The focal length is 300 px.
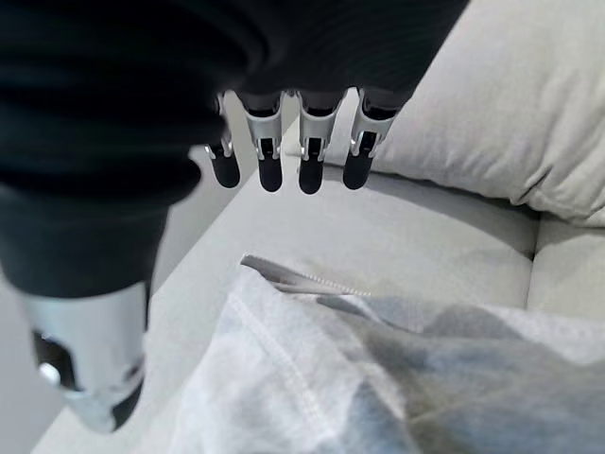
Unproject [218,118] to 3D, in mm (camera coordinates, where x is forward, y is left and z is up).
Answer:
(61, 14, 25)

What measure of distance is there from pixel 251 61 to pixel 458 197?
424 millimetres

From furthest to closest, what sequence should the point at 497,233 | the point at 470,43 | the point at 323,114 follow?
1. the point at 497,233
2. the point at 470,43
3. the point at 323,114

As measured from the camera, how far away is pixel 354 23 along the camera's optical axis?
0.06 meters

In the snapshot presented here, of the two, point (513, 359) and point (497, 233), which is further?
point (497, 233)

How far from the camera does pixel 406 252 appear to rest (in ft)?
1.24

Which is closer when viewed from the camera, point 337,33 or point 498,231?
point 337,33

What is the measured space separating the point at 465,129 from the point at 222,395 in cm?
35.4

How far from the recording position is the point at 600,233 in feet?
0.98

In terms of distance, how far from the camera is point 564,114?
0.928 feet

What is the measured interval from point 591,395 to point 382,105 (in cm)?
19.0

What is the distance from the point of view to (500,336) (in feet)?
0.66

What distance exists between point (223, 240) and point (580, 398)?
0.36 meters

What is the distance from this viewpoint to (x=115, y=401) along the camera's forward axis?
0.237 ft

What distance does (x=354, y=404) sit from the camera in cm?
17.1

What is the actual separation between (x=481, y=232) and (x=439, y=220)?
5.4cm

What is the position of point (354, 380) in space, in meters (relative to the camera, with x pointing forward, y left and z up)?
(0.179, -0.040, -0.083)

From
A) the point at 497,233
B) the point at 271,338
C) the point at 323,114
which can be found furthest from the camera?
the point at 497,233

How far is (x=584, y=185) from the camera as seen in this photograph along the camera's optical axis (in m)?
0.29

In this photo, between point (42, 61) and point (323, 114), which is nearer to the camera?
point (42, 61)

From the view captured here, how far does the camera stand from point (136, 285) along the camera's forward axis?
2.45 inches

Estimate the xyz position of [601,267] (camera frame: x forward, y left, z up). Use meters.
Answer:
(0.283, -0.302, -0.024)

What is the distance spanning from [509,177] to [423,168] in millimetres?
87
